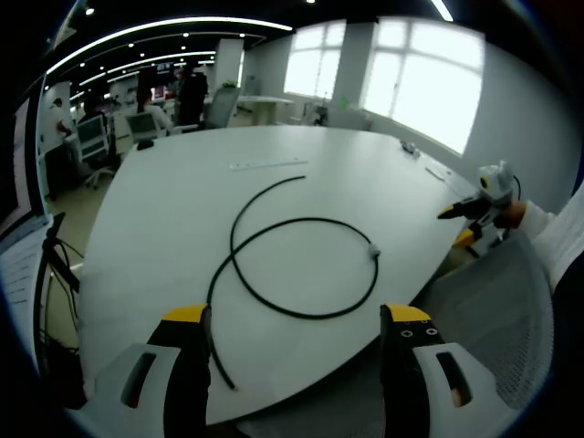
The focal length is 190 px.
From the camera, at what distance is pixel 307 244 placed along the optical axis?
37.4 centimetres

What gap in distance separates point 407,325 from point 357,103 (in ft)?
10.273

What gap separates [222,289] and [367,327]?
0.755ft

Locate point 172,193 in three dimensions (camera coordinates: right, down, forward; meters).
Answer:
(-0.322, -0.069, 0.432)

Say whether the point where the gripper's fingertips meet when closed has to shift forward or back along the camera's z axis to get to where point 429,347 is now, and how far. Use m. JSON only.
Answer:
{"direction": "back", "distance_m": 0.061}

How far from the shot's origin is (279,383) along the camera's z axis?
0.567 ft

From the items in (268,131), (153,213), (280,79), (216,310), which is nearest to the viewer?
(216,310)

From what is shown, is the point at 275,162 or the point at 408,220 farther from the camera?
the point at 275,162

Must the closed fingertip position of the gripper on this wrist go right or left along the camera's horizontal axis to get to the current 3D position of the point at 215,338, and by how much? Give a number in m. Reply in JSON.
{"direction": "left", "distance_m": 0.108}

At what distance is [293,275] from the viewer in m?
0.312

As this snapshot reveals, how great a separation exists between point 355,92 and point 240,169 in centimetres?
278.0

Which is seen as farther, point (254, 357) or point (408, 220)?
point (408, 220)

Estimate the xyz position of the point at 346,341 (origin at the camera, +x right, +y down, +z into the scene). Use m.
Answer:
(0.073, 0.173, 0.229)

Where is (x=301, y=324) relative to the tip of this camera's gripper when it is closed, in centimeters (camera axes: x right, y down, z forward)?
(0.6, 8.9, 12.9)

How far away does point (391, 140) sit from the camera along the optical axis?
157.3 centimetres

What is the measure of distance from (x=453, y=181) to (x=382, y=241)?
1.235 metres

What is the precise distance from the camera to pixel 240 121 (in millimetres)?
4187

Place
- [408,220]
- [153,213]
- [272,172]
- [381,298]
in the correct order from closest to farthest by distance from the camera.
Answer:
[381,298], [153,213], [408,220], [272,172]

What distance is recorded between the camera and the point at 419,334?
0.216ft

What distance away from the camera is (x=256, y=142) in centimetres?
81.1

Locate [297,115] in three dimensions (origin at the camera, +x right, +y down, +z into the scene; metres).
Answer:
(0.042, -1.849, 3.061)

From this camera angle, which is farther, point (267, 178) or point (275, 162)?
point (275, 162)

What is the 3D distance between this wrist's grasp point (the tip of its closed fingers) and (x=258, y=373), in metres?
0.153

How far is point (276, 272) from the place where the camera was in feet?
1.020

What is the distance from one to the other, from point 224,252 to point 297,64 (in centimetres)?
437.0

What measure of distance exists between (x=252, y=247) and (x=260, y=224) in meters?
0.067

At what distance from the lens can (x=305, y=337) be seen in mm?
230
